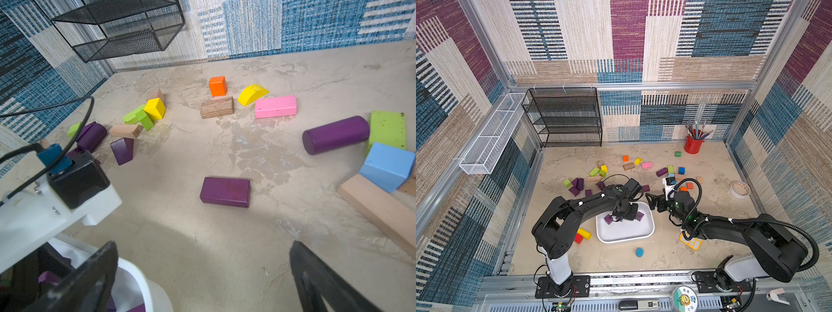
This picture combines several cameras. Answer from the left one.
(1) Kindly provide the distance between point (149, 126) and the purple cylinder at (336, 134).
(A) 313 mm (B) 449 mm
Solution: A
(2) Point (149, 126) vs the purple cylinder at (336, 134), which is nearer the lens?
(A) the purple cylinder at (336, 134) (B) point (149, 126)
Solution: A
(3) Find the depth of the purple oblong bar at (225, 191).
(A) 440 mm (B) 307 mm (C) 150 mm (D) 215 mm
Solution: D
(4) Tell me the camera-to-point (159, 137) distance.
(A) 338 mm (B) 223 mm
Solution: A
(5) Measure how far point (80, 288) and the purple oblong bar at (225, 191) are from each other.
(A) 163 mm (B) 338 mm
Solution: A
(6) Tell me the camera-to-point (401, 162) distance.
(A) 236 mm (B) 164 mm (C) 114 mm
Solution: B
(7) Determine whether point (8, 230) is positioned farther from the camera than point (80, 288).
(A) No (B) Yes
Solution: B
